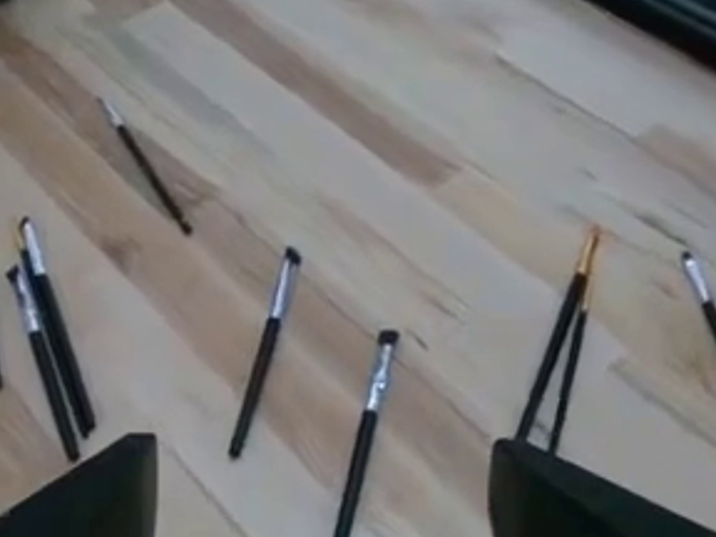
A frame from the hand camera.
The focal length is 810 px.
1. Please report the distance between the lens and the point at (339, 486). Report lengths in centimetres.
The point at (339, 486) sits about 38.4 centimetres away.
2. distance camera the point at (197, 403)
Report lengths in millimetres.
Approximately 407 millimetres.
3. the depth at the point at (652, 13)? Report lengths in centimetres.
Estimated at 60.8 centimetres.
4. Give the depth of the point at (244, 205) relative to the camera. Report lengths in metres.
Around 0.494 metres.
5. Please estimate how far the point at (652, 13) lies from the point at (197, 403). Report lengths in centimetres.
42.6 centimetres
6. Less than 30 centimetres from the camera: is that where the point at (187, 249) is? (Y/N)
N.
